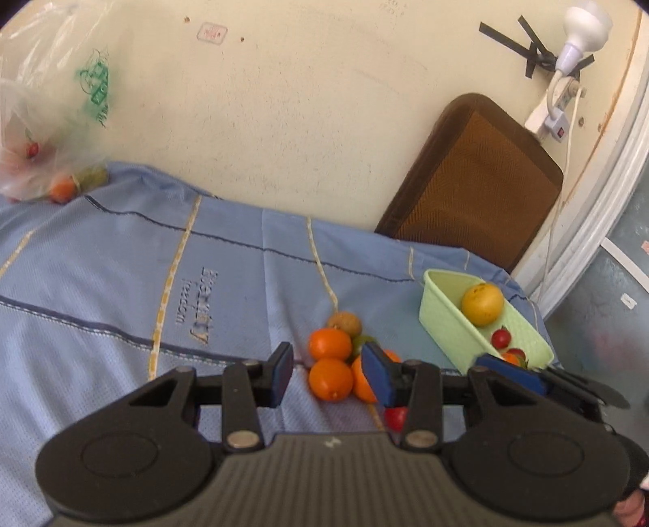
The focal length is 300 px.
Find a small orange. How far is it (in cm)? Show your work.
Pixel: (329, 375)
Edges: (308, 380), (353, 380)
Apparent size = 353 - 308 = 45 px
True size ~ 3.0 cm
Depth = focal length * true size / apparent size = 300 * 3.0 / 45 = 20.0 cm
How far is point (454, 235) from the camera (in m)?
0.495
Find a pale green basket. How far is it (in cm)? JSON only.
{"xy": [463, 341], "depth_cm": 27.9}
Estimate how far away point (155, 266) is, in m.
0.227
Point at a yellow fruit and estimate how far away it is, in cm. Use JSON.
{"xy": [483, 303], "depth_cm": 35.9}
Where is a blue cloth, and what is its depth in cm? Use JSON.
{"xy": [82, 284], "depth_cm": 16.9}
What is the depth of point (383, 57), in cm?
30.5
